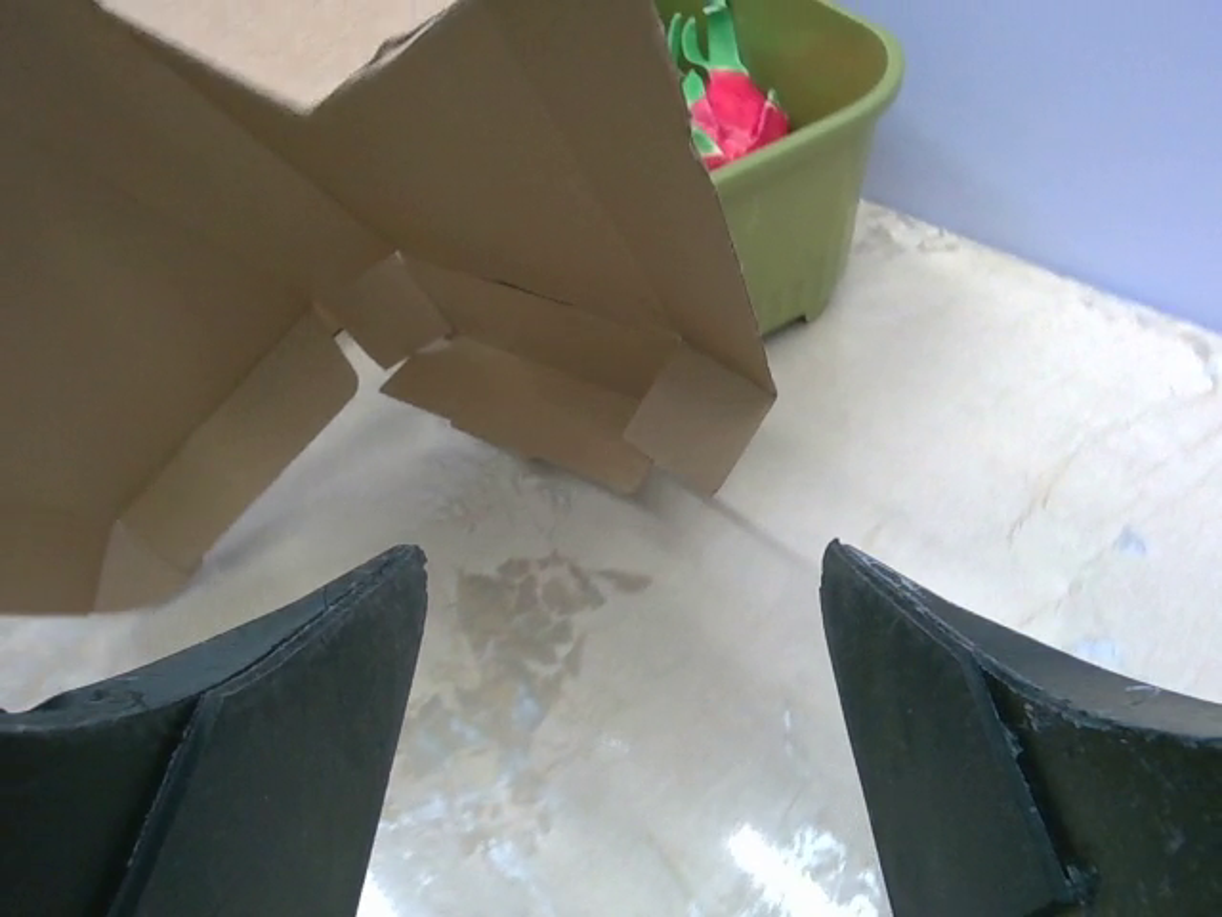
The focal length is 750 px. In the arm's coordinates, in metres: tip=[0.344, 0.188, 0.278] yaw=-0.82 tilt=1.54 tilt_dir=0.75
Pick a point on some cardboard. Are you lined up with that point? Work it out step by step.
Cardboard: pixel (600, 363)
Spot straight below the gripper: (701, 845)
Offset right in the picture ≈ -0.038 m
Offset up in the picture ≈ 0.238 m
Picture right, in the arm's axes = (cos(yaw), sin(yaw)) = (cos(-0.82), sin(-0.82)) = (0.682, -0.731)
Picture up, in the arm's axes = (-sin(yaw), cos(yaw)) = (0.731, 0.682)
Move = offset right * picture right + offset up * picture up = -0.038 * (0.682, -0.731) + 0.238 * (0.731, 0.682) = (0.148, 0.190) m
Goal = tip + move = (0.344, 0.188) + (0.148, 0.190) = (0.492, 0.378) m
Length of the move = sqrt(0.148^2 + 0.190^2) = 0.241 m
Lined up (within 0.02 m)? 0.241 >= 0.02, so no
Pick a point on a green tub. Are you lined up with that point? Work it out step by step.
Green tub: pixel (833, 67)
Spot straight below the gripper: (701, 845)
Offset right in the picture ≈ 0.120 m
Offset up in the picture ≈ 0.412 m
Picture right, in the arm's axes = (cos(yaw), sin(yaw)) = (cos(-0.82), sin(-0.82)) = (0.682, -0.731)
Picture up, in the arm's axes = (-sin(yaw), cos(yaw)) = (0.731, 0.682)
Move = offset right * picture right + offset up * picture up = 0.120 * (0.682, -0.731) + 0.412 * (0.731, 0.682) = (0.383, 0.193) m
Goal = tip + move = (0.344, 0.188) + (0.383, 0.193) = (0.727, 0.381) m
Length of the move = sqrt(0.383^2 + 0.193^2) = 0.429 m
Lined up (within 0.02 m)? 0.429 >= 0.02, so no
